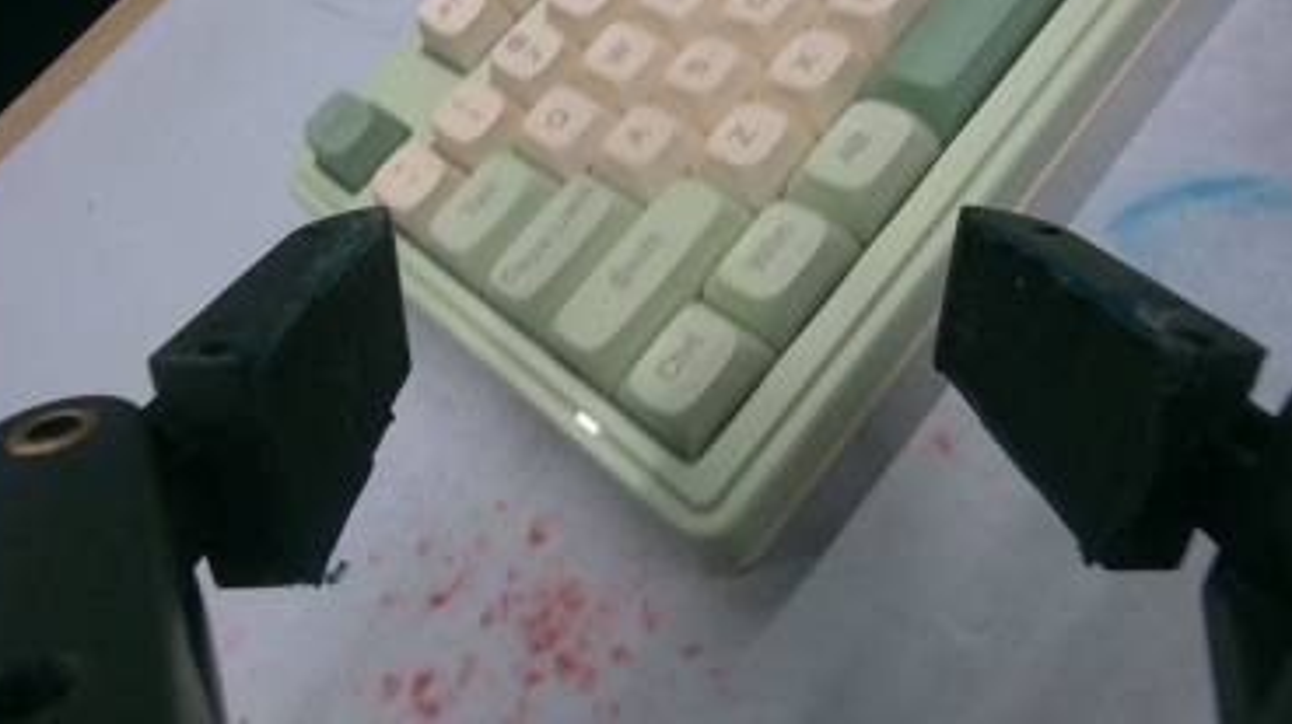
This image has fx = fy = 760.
After turning the printed photo 360 degrees, which side of the green space bar is the Ctrl key at 698,372 on, right or left? Return JSON.
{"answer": "left"}

To move the view from the green space bar over to the Ctrl key at 698,372, should the frame pan right or left? Return JSON.
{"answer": "left"}

Trimming the image from the top edge downward, which of the green space bar or the Ctrl key at 698,372 stays visible longer? Return JSON.
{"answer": "the Ctrl key"}

